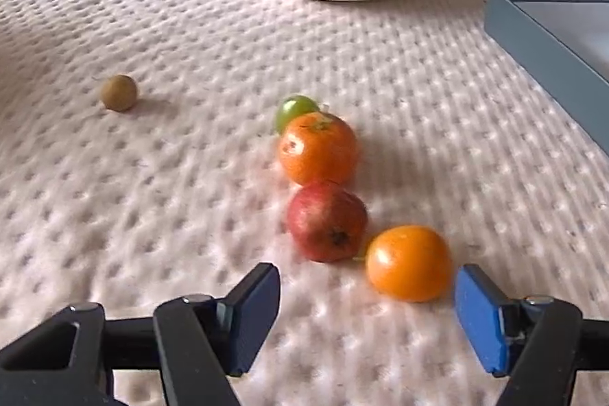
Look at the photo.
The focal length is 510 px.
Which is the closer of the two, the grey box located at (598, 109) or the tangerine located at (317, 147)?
tangerine
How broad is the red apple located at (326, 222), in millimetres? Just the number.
35
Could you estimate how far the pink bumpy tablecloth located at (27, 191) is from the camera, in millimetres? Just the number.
235
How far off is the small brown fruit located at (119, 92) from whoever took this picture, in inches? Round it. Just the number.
11
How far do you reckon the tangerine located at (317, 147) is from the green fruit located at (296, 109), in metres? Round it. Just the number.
0.04
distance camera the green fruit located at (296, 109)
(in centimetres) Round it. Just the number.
27
